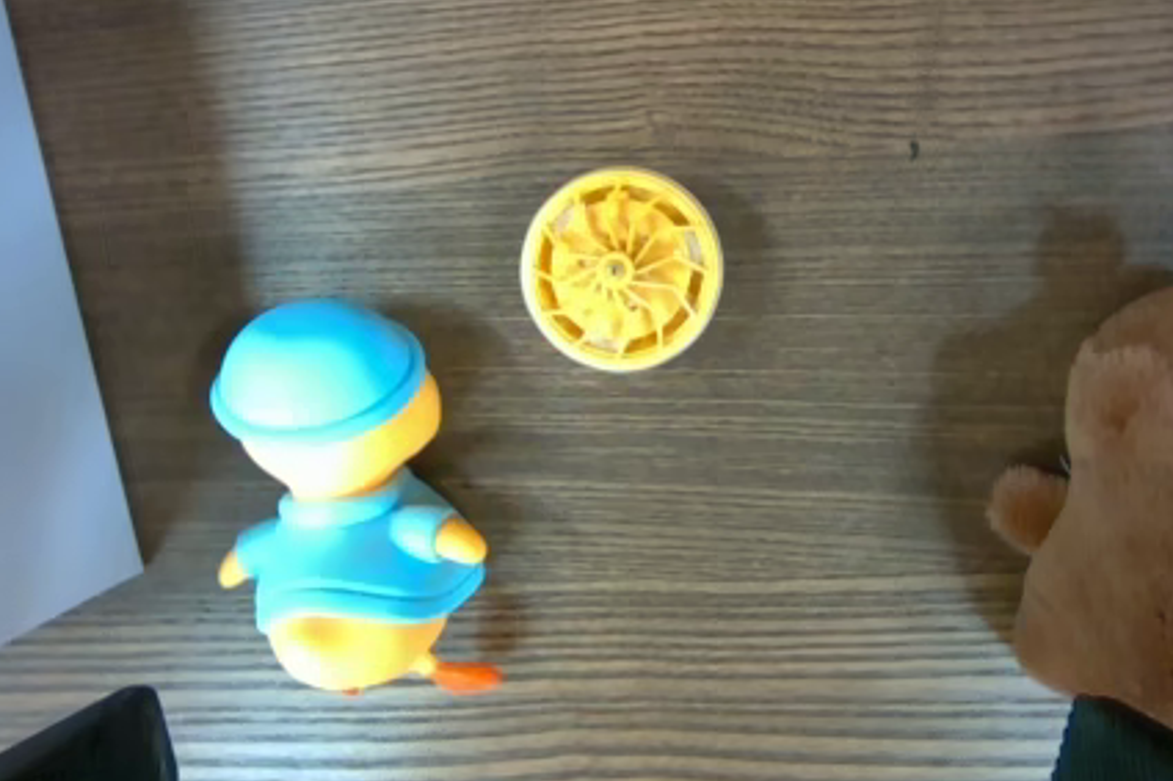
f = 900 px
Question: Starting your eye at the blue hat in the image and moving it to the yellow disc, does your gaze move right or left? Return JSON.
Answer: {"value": "right"}

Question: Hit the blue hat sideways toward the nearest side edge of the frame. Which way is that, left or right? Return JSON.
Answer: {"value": "left"}

